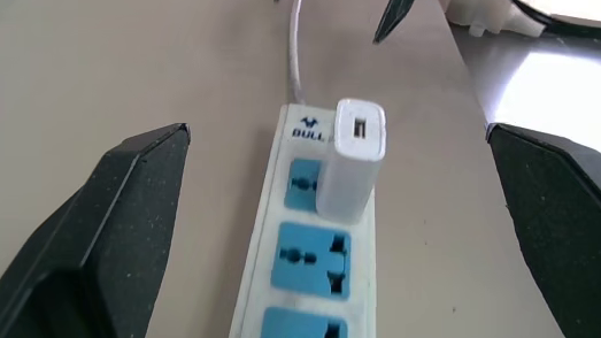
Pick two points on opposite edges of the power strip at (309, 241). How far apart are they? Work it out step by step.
Physical span ≈ 5.5 cm
Endpoints: (250, 239), (373, 245)
Span in the image = √((373 − 250)² + (245 − 239)²) = 123 px
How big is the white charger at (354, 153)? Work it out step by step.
Physical span ≈ 5.7 cm
Endpoints: (337, 221), (368, 102)
Span in the image = √((368 − 337)² + (221 − 102)²) = 123 px
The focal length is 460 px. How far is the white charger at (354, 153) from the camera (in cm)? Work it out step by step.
Depth = focal length × physical span / span in the image = 460 × 5.7 / 123 = 21.3 cm
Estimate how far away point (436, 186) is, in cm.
28.2
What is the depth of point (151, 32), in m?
0.361
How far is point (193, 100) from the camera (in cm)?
31.2
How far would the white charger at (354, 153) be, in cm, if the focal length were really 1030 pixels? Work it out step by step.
Depth = focal length × physical span / span in the image = 1030 × 5.7 / 123 = 47.7 cm
